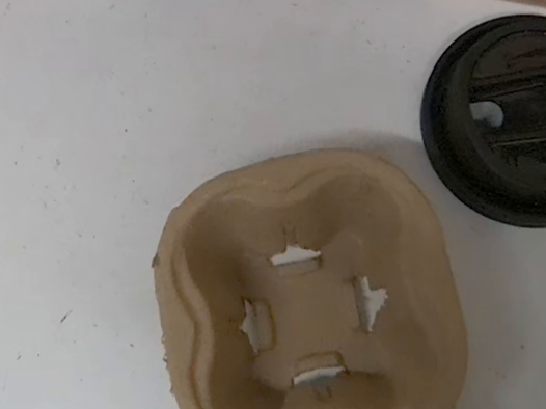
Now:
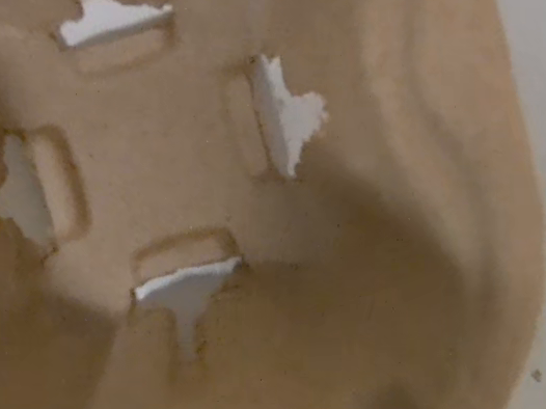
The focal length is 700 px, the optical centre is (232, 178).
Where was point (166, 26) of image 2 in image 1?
[318, 260]
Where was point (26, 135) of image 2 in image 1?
[253, 301]
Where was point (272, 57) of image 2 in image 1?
[364, 277]
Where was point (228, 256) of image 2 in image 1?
[338, 365]
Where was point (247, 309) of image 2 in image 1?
[349, 381]
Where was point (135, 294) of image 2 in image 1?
[293, 380]
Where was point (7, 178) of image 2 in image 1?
[246, 316]
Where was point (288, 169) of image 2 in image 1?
[368, 326]
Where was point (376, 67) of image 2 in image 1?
[405, 275]
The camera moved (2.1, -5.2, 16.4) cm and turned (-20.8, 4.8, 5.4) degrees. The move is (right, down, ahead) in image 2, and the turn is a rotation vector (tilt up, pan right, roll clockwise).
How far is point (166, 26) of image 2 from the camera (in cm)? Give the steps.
In image 1: (318, 260)
Lens distortion: small, but non-square pixels can throw off triangulation
Depth by eye ≈ 12.9 cm
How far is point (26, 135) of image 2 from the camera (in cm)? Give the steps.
In image 1: (253, 301)
Lens distortion: small, but non-square pixels can throw off triangulation
Depth by eye ≈ 12.9 cm
